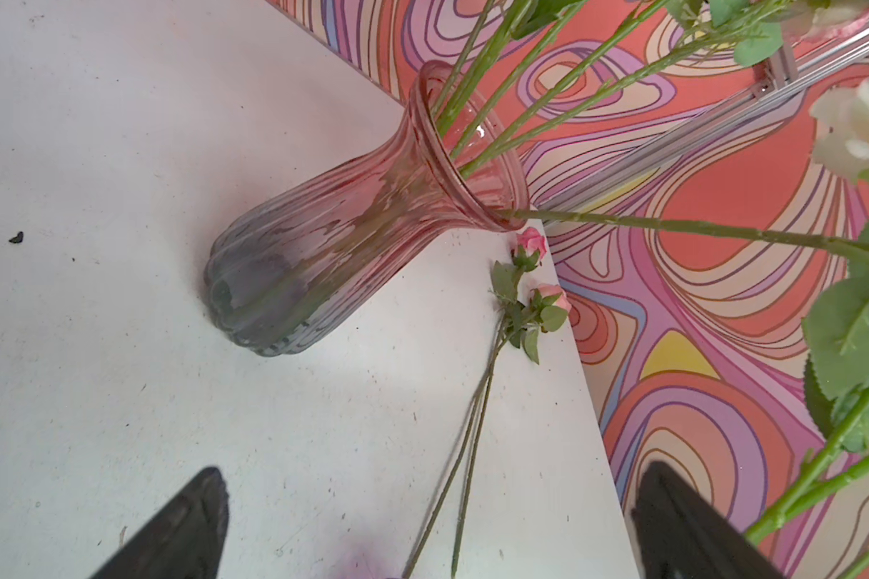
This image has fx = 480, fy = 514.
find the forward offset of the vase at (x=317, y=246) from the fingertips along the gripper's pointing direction 19.4 centimeters
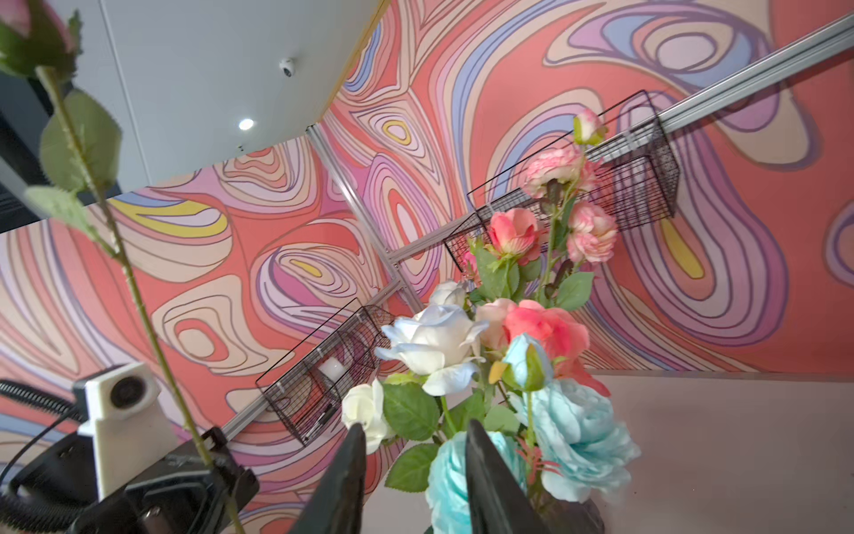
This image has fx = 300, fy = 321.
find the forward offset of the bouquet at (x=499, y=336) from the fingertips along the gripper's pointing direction 14.5 centimeters
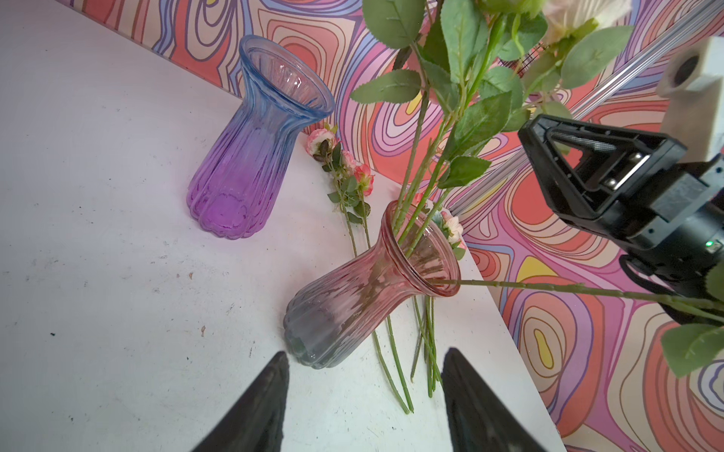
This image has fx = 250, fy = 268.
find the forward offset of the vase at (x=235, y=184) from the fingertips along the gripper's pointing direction 22.3 centimeters
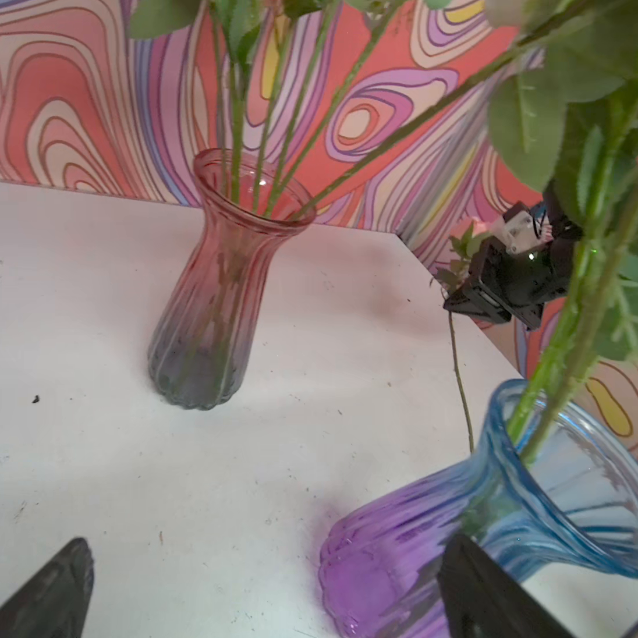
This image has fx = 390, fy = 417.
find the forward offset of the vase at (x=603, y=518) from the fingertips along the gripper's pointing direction 8.5 centimeters
